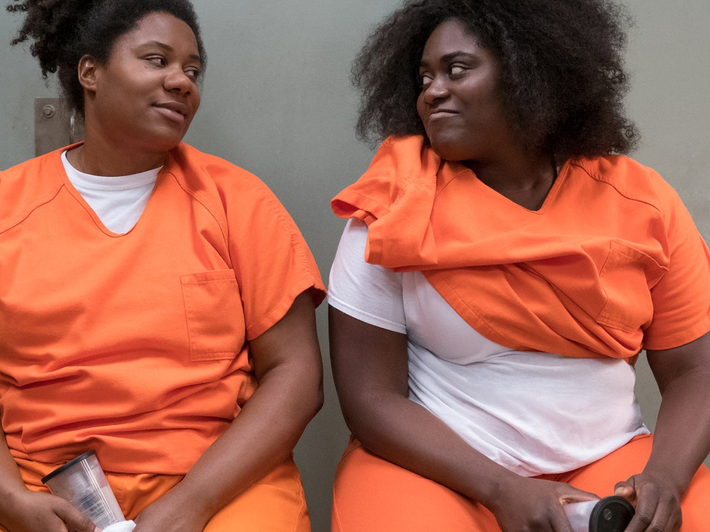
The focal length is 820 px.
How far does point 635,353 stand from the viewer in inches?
63.7

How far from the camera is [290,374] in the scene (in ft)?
5.24

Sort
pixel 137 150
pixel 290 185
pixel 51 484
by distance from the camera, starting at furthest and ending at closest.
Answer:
1. pixel 290 185
2. pixel 137 150
3. pixel 51 484

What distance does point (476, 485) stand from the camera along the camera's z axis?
1420 millimetres

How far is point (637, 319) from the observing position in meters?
1.55

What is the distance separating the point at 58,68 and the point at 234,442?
951 millimetres

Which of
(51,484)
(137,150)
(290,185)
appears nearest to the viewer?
(51,484)

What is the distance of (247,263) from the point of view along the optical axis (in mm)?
1620

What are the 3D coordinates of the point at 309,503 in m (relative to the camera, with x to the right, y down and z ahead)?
(-0.12, 0.64, 2.21)

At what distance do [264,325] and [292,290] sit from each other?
9 cm

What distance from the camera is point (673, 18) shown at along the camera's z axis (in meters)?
2.17

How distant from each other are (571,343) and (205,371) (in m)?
0.68

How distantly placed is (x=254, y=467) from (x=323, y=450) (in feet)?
2.41

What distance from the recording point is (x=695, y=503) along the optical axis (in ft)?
4.70

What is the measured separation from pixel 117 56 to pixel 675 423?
1273 millimetres

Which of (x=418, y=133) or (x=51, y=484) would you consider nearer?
(x=51, y=484)

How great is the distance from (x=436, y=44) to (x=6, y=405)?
1086 millimetres

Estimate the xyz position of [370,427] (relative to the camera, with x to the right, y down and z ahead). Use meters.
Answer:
(0.03, 0.30, 1.53)

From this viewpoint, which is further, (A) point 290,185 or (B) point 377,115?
(A) point 290,185

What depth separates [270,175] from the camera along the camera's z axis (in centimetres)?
217

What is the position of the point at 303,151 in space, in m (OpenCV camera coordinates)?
(-0.14, -0.30, 2.16)

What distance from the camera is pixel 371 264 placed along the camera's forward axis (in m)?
1.56

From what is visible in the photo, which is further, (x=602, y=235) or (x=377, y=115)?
(x=377, y=115)
